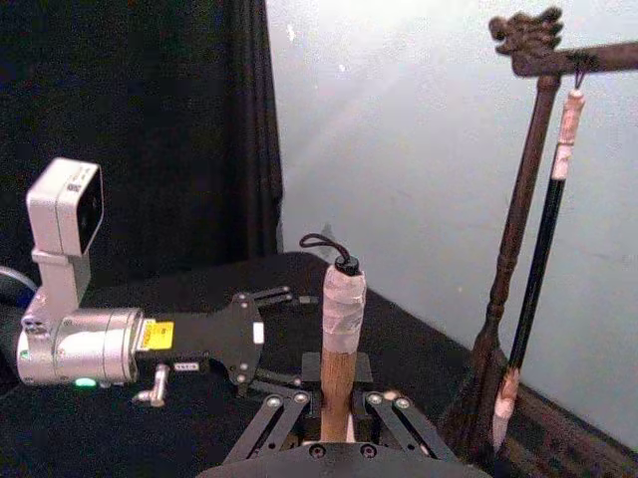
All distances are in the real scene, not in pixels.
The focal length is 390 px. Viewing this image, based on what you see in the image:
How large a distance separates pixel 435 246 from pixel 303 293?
0.247m

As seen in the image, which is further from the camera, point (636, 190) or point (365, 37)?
point (365, 37)

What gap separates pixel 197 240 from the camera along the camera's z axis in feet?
2.978

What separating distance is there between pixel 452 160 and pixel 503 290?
26.1 centimetres

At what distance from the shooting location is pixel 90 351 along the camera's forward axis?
28.4 cm

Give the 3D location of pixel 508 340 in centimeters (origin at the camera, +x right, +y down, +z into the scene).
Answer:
(23.4, 12.3, 47.5)

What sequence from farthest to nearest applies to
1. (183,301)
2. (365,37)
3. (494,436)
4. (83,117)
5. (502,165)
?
(83,117) > (183,301) > (365,37) > (502,165) > (494,436)

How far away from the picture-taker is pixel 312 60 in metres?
0.739

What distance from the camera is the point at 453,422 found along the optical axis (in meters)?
0.321

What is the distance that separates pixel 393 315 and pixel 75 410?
1.411 feet

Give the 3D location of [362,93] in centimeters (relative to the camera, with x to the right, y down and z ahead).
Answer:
(7.4, -23.7, 63.4)

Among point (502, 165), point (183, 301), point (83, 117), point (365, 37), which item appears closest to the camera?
point (502, 165)

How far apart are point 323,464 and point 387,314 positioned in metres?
0.541

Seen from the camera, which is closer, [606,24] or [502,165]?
[606,24]

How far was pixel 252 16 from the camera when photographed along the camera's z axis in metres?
0.844

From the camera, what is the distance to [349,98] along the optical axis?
0.664 meters

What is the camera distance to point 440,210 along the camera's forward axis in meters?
0.539

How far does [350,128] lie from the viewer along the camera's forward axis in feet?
2.228

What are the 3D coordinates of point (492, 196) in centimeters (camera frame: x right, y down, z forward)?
(20.9, -5.1, 46.5)

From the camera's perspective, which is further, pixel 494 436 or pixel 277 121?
pixel 277 121

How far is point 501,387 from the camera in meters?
0.285

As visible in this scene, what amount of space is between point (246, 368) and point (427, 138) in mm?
394

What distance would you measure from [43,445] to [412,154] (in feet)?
1.782
